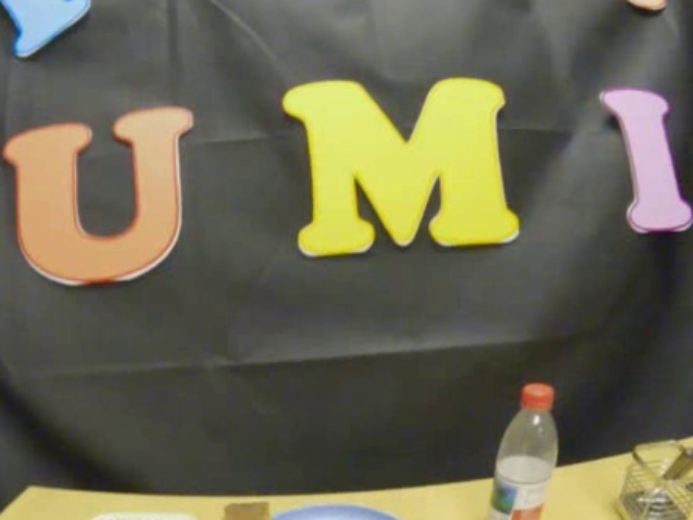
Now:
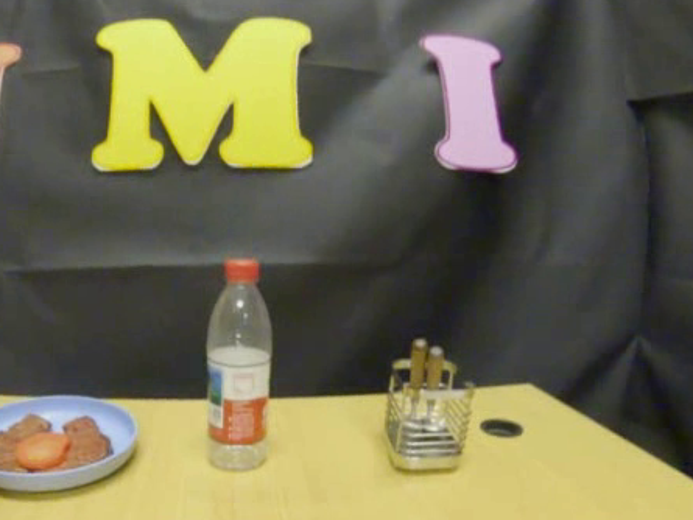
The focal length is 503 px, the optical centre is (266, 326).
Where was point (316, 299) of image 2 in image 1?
[531, 371]
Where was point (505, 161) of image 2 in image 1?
[684, 219]
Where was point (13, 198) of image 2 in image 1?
[212, 286]
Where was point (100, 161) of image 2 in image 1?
[308, 244]
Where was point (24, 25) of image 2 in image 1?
[187, 85]
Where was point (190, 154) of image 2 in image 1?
[401, 234]
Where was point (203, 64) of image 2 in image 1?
[403, 133]
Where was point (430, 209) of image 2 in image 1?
[626, 276]
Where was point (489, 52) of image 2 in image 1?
[659, 103]
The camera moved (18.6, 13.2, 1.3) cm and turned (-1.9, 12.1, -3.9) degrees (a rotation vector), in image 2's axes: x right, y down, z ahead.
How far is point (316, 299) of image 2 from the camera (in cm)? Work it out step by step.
Match in image 1: (531, 371)
Lens distortion: too large to triangulate
Depth ≈ 81.4 cm
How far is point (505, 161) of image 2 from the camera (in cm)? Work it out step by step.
Match in image 1: (684, 219)
Lens distortion: too large to triangulate
Depth ≈ 79.1 cm
